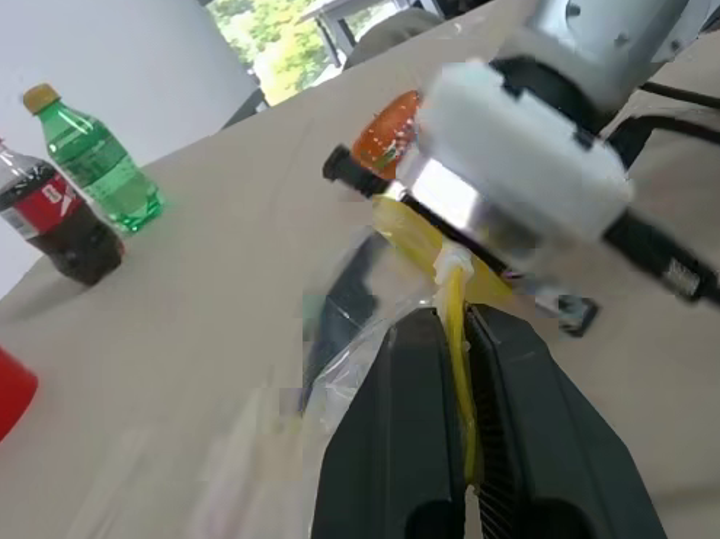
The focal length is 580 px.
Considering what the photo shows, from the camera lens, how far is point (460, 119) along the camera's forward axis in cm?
13.5

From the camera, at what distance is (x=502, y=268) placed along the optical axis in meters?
0.15

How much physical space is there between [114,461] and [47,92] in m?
0.38

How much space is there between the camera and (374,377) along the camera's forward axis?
76mm

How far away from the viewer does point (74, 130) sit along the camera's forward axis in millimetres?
553

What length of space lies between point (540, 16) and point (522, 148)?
0.06 m

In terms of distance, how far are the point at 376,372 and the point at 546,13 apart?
0.14m

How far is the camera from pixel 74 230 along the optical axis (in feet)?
1.75

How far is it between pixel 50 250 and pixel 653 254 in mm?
535

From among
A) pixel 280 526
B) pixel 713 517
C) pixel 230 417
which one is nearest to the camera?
pixel 713 517

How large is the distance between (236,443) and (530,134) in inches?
8.07

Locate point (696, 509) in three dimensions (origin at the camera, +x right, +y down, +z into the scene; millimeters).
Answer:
(91, 65, 147)

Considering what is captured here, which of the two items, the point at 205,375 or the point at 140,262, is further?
the point at 140,262

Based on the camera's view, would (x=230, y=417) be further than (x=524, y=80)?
Yes

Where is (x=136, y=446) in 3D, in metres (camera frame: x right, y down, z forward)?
(-0.121, 0.097, 0.315)

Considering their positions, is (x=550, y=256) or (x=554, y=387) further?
(x=550, y=256)

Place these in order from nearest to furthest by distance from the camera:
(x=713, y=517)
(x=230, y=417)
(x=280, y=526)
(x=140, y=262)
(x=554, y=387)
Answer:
(x=554, y=387) < (x=713, y=517) < (x=280, y=526) < (x=230, y=417) < (x=140, y=262)

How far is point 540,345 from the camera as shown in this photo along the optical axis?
0.08 m

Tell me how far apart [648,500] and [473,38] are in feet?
1.78

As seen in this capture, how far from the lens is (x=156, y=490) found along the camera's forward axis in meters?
0.28

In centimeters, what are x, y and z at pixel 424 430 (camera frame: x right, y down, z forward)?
(0.7, 1.9, 6.6)

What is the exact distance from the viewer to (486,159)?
13.5cm

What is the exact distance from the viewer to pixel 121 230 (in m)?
0.62
